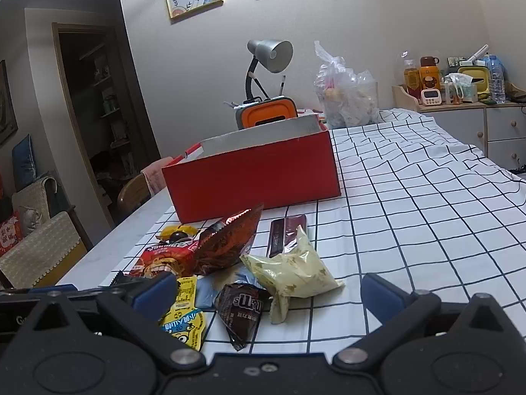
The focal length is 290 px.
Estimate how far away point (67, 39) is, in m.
1.855
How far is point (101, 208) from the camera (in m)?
2.129
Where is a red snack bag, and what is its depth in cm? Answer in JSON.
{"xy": [173, 257], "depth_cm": 32.2}
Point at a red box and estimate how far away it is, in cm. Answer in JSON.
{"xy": [281, 162], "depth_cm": 41.9}
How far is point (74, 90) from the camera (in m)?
2.661
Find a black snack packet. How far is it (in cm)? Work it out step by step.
Pixel: (239, 304)
Endpoints: (215, 304), (257, 323)
Apparent size = √((257 - 215)² + (323 - 304)²) = 46 px
Real size ≈ 3.8 cm
Depth = focal length · real size / apparent size = 290 · 3.8 / 46 = 24.0 cm
